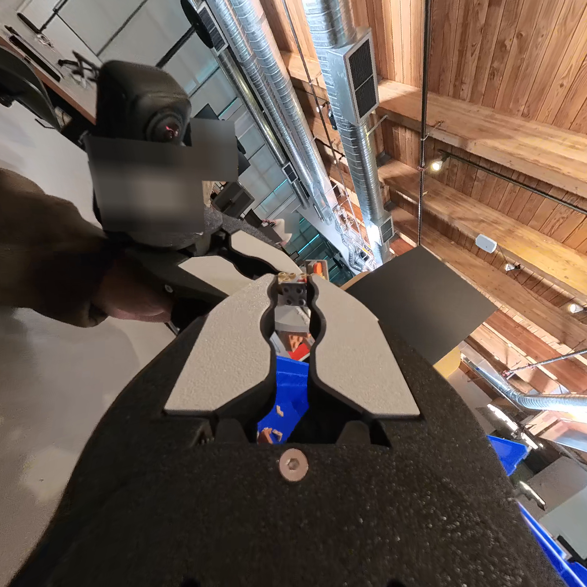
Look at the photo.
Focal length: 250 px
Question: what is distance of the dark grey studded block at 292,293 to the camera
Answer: 5.8 in.

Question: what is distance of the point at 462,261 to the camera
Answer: 169.1 in.

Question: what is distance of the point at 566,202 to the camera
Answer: 95.2 in.

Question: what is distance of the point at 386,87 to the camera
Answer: 121.5 in.

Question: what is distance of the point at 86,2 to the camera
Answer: 149.2 in.

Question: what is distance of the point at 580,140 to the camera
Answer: 77.7 in.

